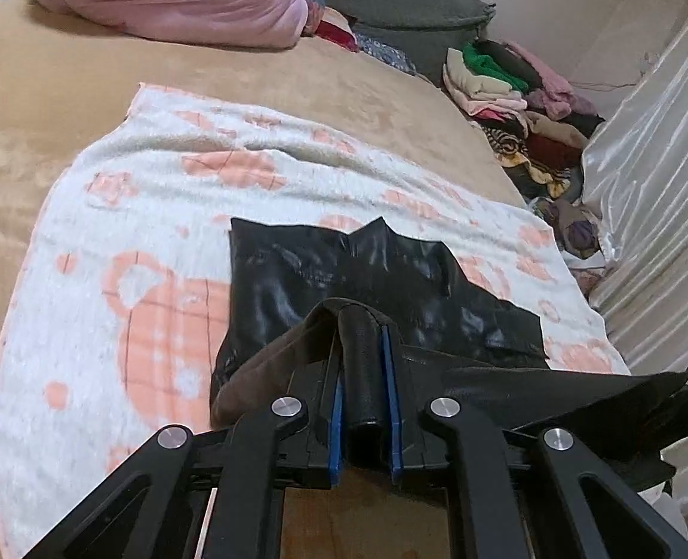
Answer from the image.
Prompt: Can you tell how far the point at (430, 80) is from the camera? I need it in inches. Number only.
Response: 74.1

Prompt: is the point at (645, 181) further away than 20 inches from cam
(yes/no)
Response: Yes

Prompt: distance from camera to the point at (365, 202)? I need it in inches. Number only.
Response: 22.5

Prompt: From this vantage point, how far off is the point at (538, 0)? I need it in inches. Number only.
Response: 65.8

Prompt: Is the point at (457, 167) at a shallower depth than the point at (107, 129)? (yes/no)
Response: No

